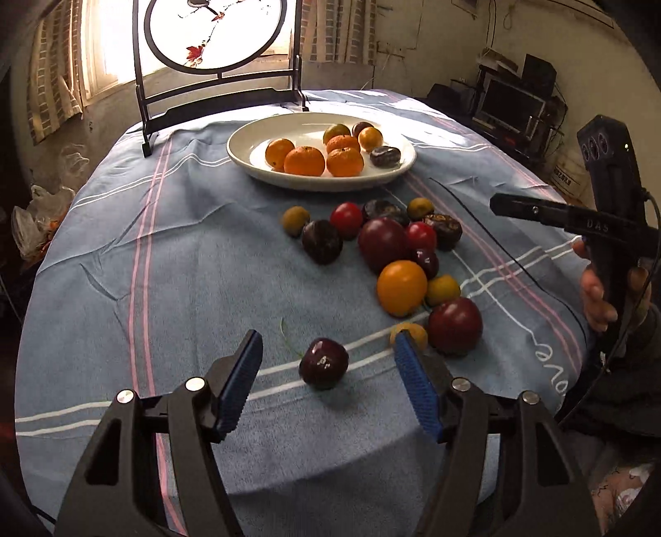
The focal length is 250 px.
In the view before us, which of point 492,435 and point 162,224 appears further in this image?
point 162,224

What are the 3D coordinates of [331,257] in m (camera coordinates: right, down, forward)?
(0.003, -0.011, 0.200)

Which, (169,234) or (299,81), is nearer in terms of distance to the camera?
(169,234)

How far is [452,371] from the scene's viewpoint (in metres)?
0.142

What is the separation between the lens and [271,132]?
359 millimetres

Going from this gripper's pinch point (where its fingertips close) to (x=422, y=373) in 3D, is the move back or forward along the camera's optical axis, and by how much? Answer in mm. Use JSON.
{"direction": "back", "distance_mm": 49}

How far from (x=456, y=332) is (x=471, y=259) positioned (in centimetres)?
11.3

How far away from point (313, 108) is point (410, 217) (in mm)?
463

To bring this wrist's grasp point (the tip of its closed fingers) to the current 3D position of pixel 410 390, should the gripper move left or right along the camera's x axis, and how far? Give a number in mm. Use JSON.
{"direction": "right", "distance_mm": 33}

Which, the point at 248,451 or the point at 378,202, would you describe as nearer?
the point at 248,451

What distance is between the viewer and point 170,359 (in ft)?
0.464

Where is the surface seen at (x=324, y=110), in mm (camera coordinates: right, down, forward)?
(-8, -391, 527)

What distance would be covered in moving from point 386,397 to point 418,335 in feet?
0.140

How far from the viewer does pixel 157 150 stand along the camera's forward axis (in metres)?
0.367

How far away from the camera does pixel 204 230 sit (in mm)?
223

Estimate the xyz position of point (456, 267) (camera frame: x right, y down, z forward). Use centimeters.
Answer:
(11.8, -0.4, 21.2)

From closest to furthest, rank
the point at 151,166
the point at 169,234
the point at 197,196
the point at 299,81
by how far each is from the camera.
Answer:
the point at 169,234 → the point at 197,196 → the point at 151,166 → the point at 299,81

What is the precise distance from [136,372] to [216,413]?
0.123 metres

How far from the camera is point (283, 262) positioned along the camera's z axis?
0.203 m

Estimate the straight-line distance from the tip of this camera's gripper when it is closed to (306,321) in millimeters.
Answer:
42

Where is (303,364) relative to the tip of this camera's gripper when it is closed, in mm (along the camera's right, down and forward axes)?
(-13, 16, 1)

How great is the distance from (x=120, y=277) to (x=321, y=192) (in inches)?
9.00

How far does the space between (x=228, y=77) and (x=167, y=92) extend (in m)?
0.131

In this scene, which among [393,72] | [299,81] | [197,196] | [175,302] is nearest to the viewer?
[175,302]

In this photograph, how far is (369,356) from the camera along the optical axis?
0.156 metres

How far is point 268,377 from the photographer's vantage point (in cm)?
14.3

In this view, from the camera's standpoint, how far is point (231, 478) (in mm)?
94
